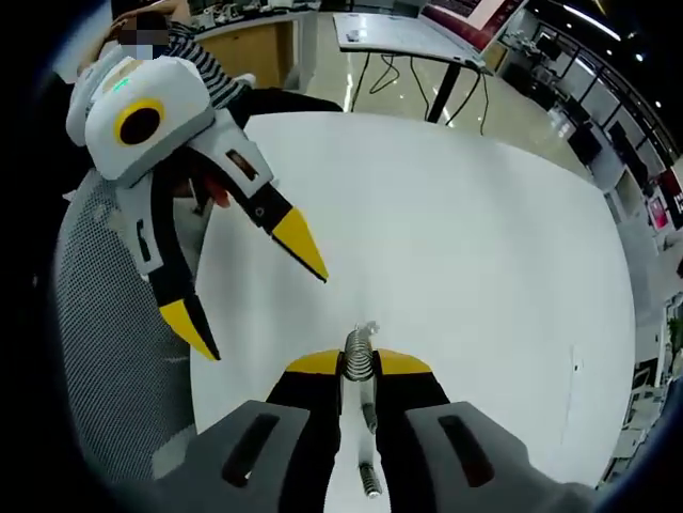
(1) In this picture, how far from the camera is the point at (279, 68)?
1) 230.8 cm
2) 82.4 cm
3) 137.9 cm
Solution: 3
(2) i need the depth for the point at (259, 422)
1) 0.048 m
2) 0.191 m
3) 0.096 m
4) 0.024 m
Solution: 1
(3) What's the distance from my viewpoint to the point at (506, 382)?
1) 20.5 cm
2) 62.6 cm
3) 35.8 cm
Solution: 1
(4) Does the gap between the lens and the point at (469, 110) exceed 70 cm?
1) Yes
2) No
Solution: 1
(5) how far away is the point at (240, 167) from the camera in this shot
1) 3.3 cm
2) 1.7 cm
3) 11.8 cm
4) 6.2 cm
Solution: 3
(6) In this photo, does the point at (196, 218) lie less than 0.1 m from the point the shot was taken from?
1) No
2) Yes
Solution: 1
